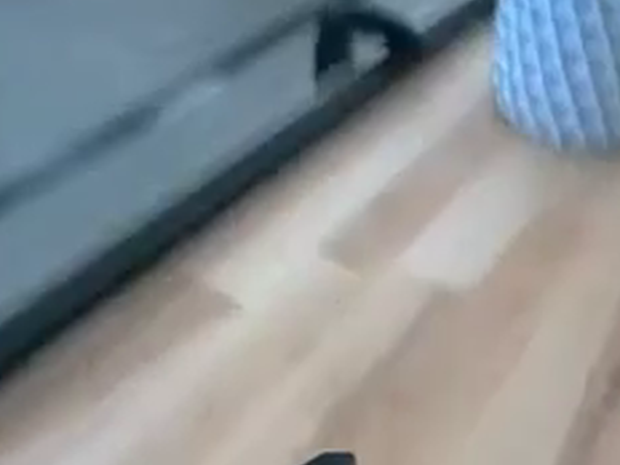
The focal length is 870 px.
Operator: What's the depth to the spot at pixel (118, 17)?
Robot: 2990 mm
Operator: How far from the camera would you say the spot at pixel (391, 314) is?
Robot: 444 mm
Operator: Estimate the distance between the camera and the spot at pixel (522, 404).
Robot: 392 mm
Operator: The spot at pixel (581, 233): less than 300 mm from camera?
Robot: no
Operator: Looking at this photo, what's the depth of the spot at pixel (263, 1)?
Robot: 3111 mm
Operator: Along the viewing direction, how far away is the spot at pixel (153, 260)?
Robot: 475 mm
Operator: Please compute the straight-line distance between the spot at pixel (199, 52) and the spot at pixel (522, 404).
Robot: 2541 mm
